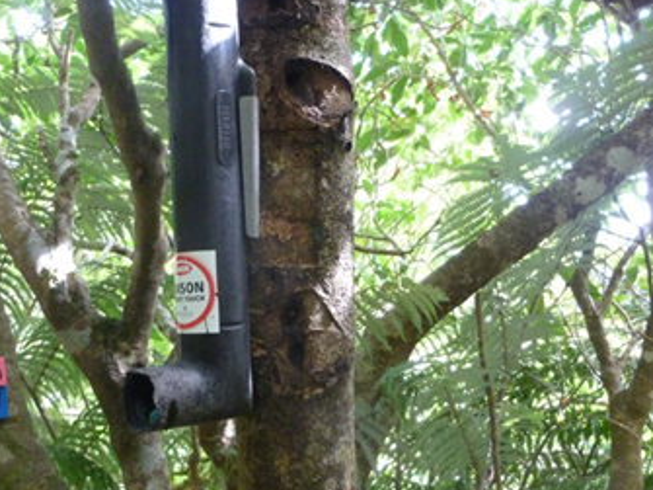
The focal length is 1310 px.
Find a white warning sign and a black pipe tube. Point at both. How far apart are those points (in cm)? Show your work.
White warning sign: at (195, 291), depth ~ 110.1 cm
Black pipe tube: at (203, 184), depth ~ 111.5 cm
Offset across the image ~ 9.1 cm
Depth offset = 111.5 - 110.1 = 1.4 cm
Total distance = sqrt(offset across the image**2 + depth offset**2) = sqrt(9.1**2 + 1.4**2) = 9.2 cm
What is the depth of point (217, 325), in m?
1.102
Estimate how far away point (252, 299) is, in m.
1.149
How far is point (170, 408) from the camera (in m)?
1.050
